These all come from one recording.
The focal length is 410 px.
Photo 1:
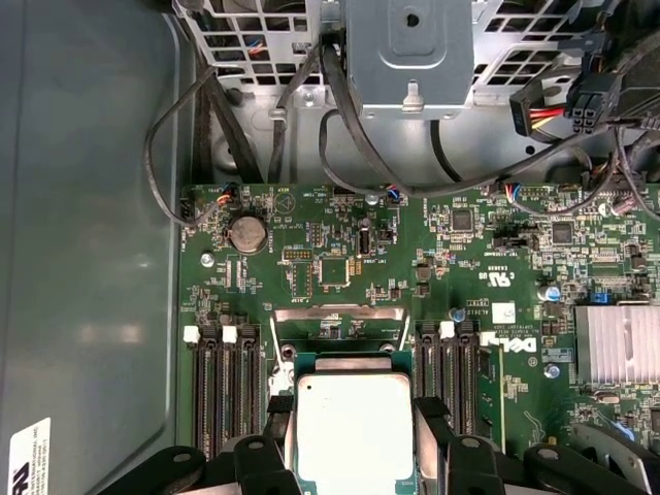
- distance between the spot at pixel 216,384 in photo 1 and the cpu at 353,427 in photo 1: 111 millimeters
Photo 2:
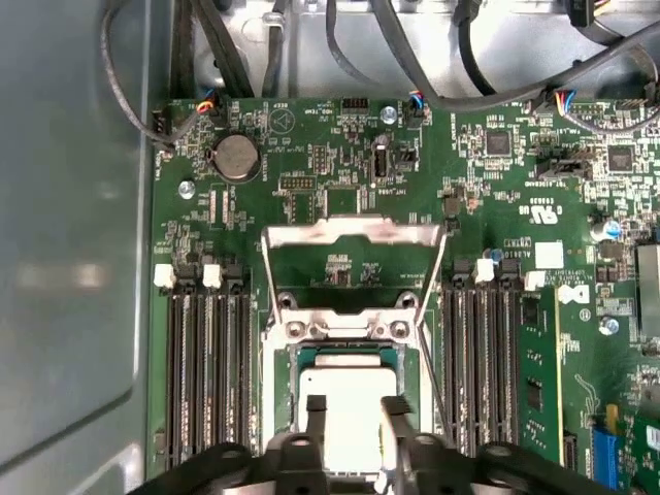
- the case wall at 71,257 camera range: 136 millimeters
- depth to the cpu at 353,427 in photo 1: 141 millimeters
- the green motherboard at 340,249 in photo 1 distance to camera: 235 millimeters
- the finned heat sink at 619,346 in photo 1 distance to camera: 219 millimeters
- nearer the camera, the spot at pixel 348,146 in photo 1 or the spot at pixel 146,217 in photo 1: The spot at pixel 146,217 in photo 1
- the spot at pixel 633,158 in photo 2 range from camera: 192 millimeters
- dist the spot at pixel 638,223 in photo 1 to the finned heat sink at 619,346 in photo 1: 74 millimeters
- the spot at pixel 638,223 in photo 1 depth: 235 millimeters
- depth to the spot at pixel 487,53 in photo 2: 209 millimeters
